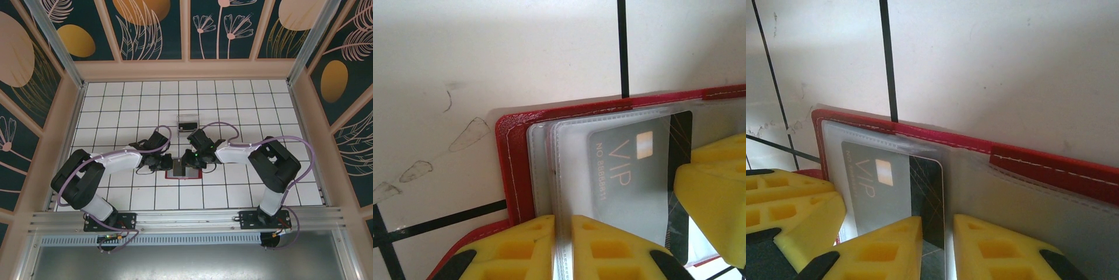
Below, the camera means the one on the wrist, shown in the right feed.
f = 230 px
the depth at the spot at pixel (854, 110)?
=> About 11.0 centimeters
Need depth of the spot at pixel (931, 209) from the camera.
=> About 9.1 centimeters
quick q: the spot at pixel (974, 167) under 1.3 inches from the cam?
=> No
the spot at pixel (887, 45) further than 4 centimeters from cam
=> Yes
